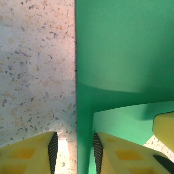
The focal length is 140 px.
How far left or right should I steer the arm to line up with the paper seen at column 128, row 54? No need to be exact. 2 inches right.
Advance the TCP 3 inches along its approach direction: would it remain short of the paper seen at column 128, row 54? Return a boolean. False
